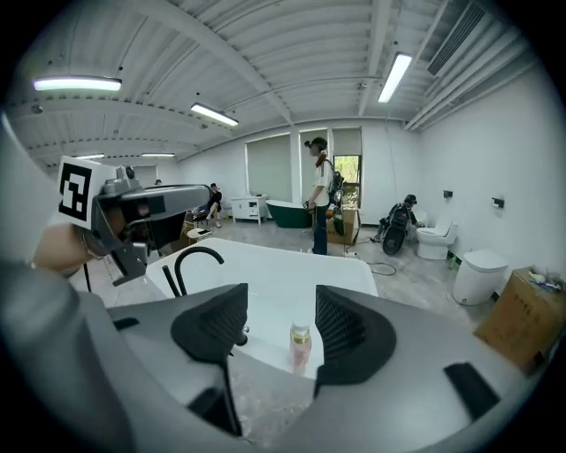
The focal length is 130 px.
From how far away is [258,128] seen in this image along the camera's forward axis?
3.22 meters

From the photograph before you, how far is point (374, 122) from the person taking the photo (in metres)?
2.35

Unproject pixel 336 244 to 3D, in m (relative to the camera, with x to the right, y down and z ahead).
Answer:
(0.945, 0.383, 2.241)

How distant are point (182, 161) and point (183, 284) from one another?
6.97 meters

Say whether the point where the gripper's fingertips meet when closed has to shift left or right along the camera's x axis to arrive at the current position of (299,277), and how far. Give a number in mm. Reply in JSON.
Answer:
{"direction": "right", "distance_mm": 117}

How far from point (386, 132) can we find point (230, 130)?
13.757 ft

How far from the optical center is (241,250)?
1.08m

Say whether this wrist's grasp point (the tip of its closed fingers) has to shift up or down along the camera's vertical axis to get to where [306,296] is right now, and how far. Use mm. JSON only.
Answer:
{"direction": "down", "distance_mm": 422}

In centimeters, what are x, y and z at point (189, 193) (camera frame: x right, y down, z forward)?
(-10.9, -3.5, 13.7)

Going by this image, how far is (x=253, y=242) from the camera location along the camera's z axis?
8.778ft

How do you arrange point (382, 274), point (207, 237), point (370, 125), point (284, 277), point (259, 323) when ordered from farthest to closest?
point (370, 125) > point (207, 237) > point (382, 274) > point (284, 277) > point (259, 323)

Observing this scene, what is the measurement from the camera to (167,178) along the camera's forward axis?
4686 millimetres

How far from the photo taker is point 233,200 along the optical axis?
12.866 ft

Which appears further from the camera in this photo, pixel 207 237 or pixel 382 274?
pixel 207 237

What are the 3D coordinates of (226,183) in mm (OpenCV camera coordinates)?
(-1942, -1366, 4357)

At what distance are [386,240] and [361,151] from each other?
2237 mm

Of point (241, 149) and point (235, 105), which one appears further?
point (241, 149)

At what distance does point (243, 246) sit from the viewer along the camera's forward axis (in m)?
1.15

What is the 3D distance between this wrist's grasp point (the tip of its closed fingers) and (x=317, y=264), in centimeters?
79.8

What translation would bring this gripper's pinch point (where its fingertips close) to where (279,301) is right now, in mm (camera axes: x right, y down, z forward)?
(-12, 469, 708)

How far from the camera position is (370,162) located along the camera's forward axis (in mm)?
2696

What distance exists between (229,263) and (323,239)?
118.2 centimetres

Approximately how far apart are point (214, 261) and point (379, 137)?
391.5 cm

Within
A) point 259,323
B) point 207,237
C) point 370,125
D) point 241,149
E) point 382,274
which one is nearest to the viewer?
point 259,323

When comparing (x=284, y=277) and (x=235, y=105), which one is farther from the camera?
(x=235, y=105)

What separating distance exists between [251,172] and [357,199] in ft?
10.45

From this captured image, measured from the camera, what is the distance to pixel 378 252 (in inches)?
73.85
